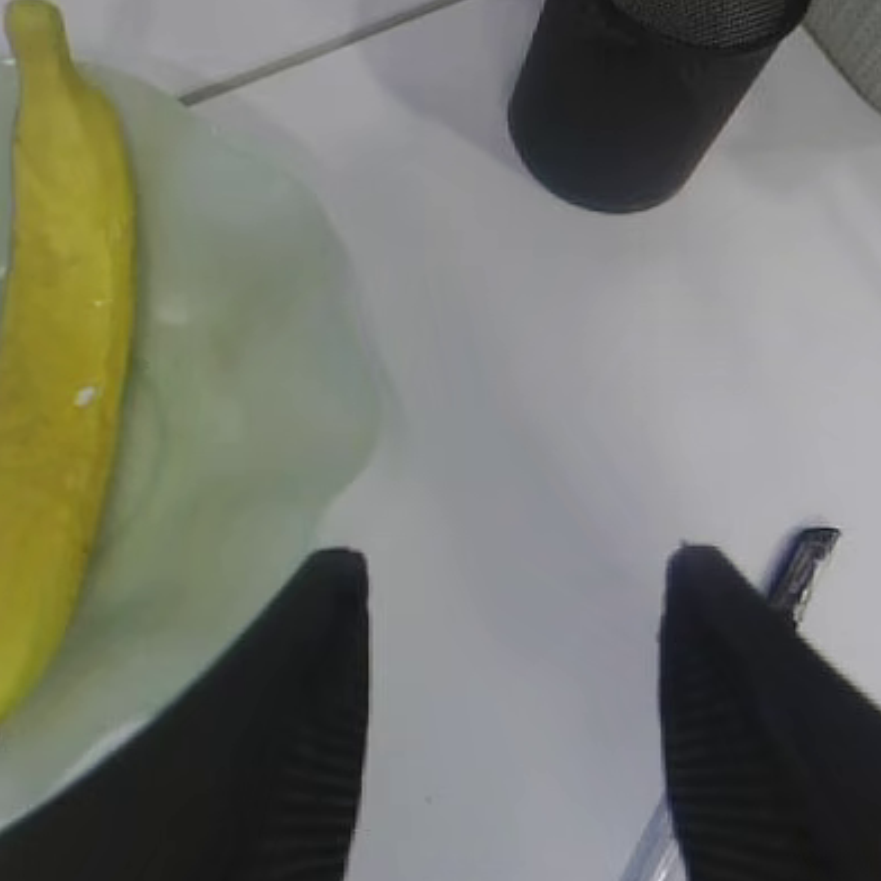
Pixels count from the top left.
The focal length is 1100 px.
Prompt: Relative to the banana, is a leftward gripper move in the camera view a move away from or toward it?
Response: Toward

Prompt: The banana would end up on which side, left or right, if the picture were turned through 360°?
Response: Left

